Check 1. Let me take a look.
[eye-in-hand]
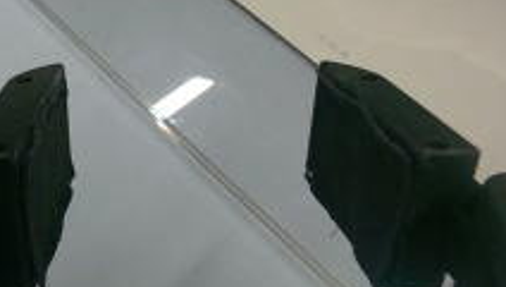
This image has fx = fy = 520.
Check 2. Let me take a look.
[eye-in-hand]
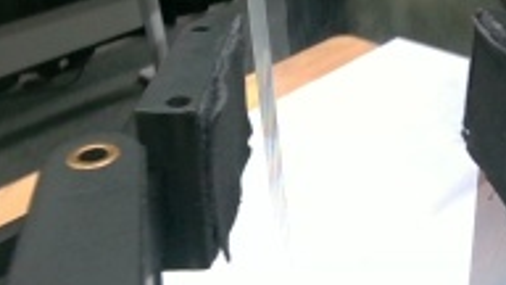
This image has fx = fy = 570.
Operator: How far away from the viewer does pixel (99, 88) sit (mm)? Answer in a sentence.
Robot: Pixel (99, 88) sits 2201 millimetres from the camera.
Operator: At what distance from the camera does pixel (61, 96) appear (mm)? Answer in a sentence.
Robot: Relative to the camera, pixel (61, 96) sits at a depth of 2170 millimetres.
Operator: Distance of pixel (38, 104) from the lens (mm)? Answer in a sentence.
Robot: From the lens, pixel (38, 104) is about 2132 millimetres away.
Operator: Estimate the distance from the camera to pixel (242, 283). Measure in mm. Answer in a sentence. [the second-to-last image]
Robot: Pixel (242, 283) has a depth from the camera of 152 millimetres.
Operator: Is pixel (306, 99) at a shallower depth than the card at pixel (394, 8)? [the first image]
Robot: yes
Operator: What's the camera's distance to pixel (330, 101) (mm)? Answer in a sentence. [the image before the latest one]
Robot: Pixel (330, 101) is at a depth of 103 millimetres.
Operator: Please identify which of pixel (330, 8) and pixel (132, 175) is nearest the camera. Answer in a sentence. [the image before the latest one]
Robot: Comparing how far pixel (330, 8) and pixel (132, 175) are from the camera, the nearer is pixel (132, 175).
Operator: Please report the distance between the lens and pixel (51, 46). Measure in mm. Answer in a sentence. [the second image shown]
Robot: The camera depth at pixel (51, 46) is 1826 millimetres.
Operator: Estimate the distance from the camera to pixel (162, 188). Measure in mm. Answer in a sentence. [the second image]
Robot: By my estimate, pixel (162, 188) is 84 millimetres from the camera.
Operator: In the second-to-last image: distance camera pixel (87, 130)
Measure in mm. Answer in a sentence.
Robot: From the lens, pixel (87, 130) is about 167 millimetres away.
